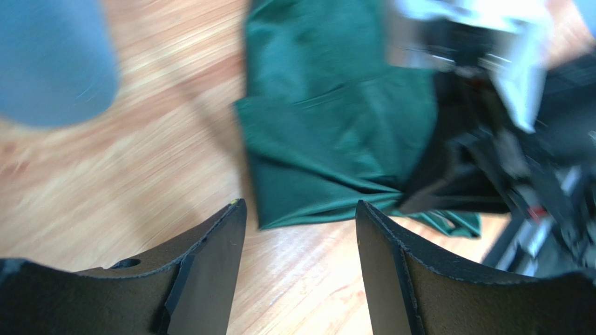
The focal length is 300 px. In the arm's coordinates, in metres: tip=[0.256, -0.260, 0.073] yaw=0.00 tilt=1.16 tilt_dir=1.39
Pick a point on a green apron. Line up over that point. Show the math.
Green apron: pixel (336, 110)
Going straight down, the gripper lands at: (265, 218)
Offset right in the image ≈ 0.053 m
Offset up in the image ≈ 0.088 m
Image right, in the arm's axes = (cos(yaw), sin(yaw)) = (cos(0.00), sin(0.00)) = (1.000, 0.000)
Image up, in the arm's axes = (-sin(yaw), cos(yaw)) = (0.000, 1.000)
Move = offset right * image right + offset up * image up = 0.053 * (1.000, 0.000) + 0.088 * (0.000, 1.000) = (0.053, 0.088) m
Target = tip + move = (0.256, -0.260) + (0.053, 0.088) = (0.309, -0.172) m
Distance to move = sqrt(0.053^2 + 0.088^2) = 0.103 m
Lined up already (within 0.02 m)? 0.103 >= 0.02, so no
